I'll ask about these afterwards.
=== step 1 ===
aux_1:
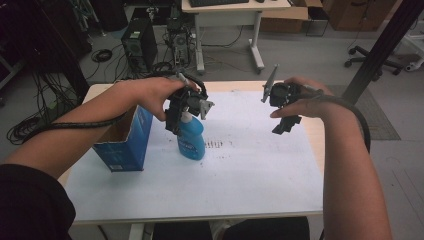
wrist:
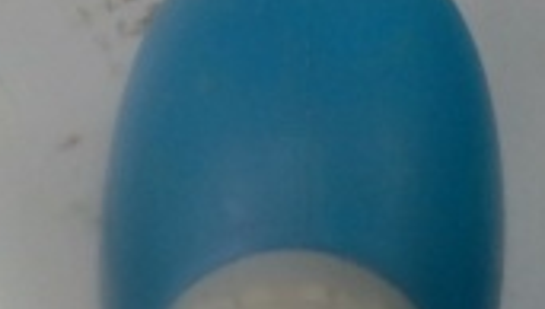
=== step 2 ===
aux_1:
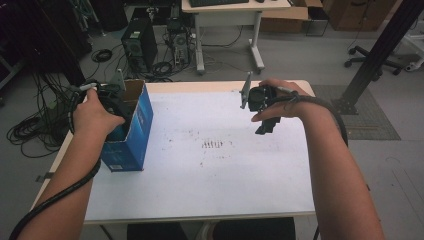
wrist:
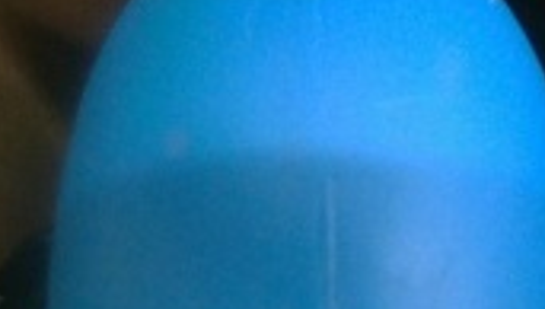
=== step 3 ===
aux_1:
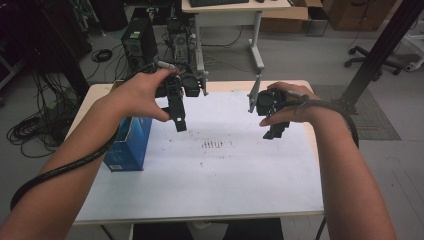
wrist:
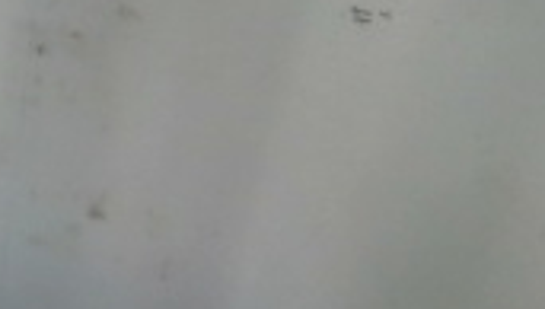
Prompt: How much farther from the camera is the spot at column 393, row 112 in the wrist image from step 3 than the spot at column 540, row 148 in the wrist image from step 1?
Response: 2.3 inches

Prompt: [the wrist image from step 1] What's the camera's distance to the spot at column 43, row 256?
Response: 10.3 inches

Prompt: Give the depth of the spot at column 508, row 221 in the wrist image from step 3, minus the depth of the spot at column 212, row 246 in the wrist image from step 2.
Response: 9.6 inches

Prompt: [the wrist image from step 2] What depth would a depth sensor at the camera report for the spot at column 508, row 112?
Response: 3.0 inches

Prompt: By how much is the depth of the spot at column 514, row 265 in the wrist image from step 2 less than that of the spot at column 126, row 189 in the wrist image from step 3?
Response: 9.4 inches

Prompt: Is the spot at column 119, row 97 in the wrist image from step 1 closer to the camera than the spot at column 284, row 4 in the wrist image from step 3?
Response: yep

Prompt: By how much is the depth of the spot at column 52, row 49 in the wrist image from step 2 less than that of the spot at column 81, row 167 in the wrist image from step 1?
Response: 5.1 inches

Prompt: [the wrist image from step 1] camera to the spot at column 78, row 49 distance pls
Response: 9.5 inches

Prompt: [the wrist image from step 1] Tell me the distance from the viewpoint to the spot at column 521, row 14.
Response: 9.3 inches

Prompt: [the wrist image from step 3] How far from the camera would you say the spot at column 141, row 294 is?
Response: 12.6 inches

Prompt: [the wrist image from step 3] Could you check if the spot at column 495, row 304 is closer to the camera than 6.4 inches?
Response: nope

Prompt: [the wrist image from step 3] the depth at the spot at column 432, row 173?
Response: 12.1 inches

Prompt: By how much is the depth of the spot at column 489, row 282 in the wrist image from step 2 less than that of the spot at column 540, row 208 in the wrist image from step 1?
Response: 7.1 inches

